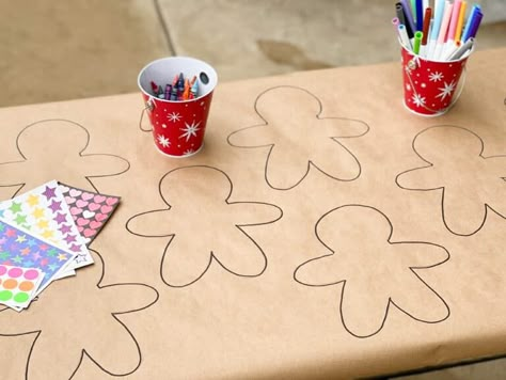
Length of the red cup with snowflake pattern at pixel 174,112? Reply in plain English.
I make the red cup with snowflake pattern at pixel 174,112 about 0.4 feet.

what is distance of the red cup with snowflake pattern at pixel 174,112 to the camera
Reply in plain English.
Maybe 4.4 feet.

